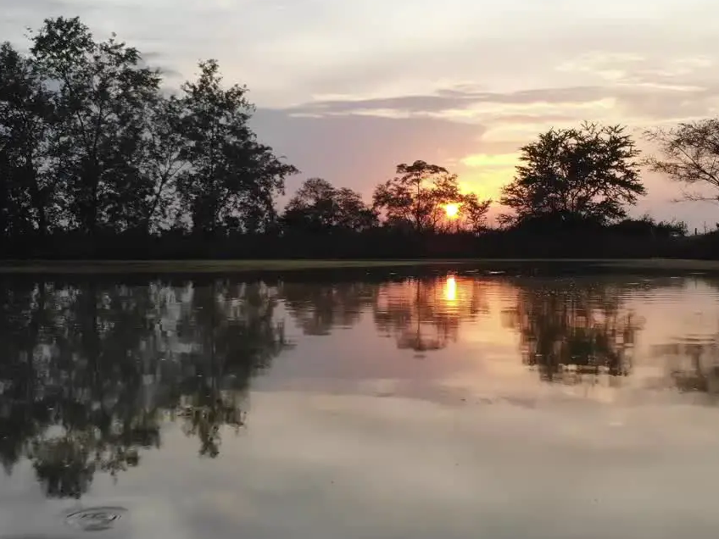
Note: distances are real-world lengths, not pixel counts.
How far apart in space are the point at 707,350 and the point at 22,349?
6446mm

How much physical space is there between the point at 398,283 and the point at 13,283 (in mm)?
8809

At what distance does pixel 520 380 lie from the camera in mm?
6191

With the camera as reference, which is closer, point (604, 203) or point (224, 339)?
point (224, 339)

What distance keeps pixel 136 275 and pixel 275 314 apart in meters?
13.1

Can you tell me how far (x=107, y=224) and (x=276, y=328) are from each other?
1199 inches

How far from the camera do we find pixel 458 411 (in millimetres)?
5196

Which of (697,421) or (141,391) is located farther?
(141,391)

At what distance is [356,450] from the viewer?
14.1 ft

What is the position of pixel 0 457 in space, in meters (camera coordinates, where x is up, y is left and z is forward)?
(-0.94, 1.78, 4.30)

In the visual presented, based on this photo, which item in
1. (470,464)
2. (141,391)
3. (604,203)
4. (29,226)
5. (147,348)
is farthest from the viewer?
(604,203)

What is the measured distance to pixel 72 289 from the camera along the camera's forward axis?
56.3 ft

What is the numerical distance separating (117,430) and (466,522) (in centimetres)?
238

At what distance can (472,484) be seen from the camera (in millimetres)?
3704

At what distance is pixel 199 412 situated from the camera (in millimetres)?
5226

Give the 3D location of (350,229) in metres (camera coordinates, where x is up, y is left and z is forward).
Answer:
(2.06, 0.44, 42.67)

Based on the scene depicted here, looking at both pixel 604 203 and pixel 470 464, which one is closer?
pixel 470 464

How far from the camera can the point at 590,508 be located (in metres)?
3.36

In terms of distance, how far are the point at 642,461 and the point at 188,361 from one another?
4345 millimetres

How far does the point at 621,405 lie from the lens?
17.2 ft

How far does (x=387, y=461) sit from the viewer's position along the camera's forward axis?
13.4 feet

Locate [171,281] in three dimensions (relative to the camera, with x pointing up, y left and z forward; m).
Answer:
(-0.29, 4.47, 20.30)

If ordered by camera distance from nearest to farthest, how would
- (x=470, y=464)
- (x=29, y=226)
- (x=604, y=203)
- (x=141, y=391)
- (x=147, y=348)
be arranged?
(x=470, y=464), (x=141, y=391), (x=147, y=348), (x=29, y=226), (x=604, y=203)
